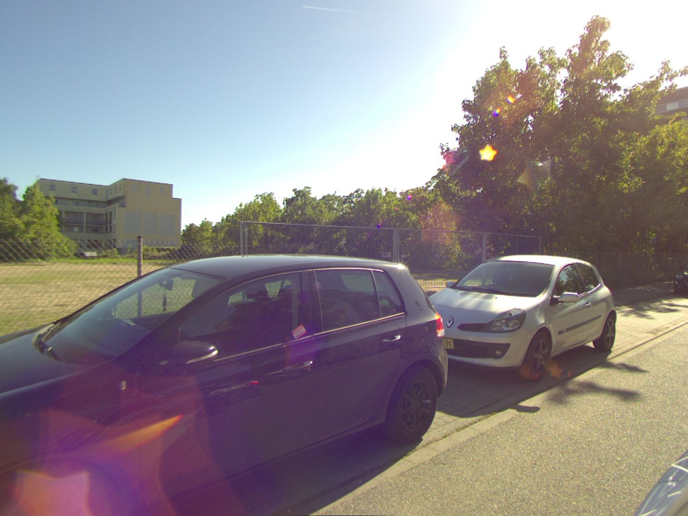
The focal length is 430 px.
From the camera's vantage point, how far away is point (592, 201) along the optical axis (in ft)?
49.7

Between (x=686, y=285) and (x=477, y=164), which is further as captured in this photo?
(x=686, y=285)

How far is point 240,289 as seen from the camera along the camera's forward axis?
2.71 meters

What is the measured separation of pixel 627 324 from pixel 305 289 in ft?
29.0

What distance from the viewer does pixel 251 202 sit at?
71.4 metres

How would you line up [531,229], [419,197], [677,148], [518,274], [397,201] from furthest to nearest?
[397,201] > [419,197] > [677,148] > [531,229] > [518,274]

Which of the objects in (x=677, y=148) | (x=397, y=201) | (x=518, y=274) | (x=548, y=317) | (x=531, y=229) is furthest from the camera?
(x=397, y=201)

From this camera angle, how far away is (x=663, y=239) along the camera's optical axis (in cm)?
2932

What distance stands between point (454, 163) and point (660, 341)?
979 cm

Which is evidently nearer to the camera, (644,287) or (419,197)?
(644,287)

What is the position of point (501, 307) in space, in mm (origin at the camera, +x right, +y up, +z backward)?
(1906, -573, -5184)

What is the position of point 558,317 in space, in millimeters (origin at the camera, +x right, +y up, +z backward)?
(2722, -734, -5440)

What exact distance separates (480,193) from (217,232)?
69.2m

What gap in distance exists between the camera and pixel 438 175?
14281mm

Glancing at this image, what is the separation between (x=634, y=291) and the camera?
53.1ft

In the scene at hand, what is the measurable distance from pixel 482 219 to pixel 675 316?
6118 mm

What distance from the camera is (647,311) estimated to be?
1100 centimetres

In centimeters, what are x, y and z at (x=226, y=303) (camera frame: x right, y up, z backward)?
(-107, -40, -391)

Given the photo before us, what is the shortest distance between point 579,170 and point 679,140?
31.5 ft

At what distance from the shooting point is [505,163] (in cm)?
1425

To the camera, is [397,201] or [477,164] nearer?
[477,164]

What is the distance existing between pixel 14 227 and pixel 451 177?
2088 inches

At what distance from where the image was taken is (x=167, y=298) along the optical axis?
295cm
